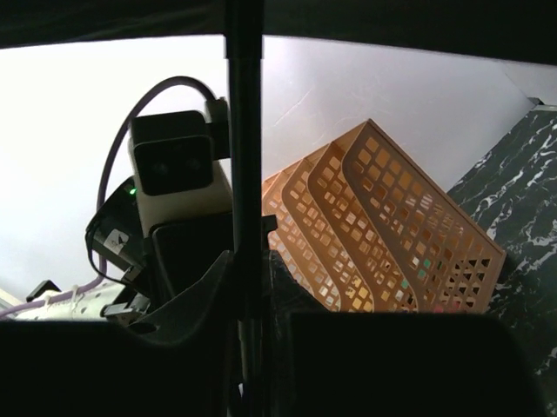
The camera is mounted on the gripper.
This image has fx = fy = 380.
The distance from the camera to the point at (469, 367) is 1.2 inches.
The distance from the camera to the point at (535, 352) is 15.9 inches.
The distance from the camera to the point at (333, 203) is 20.1 inches.
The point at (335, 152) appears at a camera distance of 20.6 inches.
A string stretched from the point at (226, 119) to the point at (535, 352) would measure 16.2 inches.
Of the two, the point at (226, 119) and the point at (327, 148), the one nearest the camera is the point at (226, 119).
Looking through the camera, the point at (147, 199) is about 8.6 inches away.
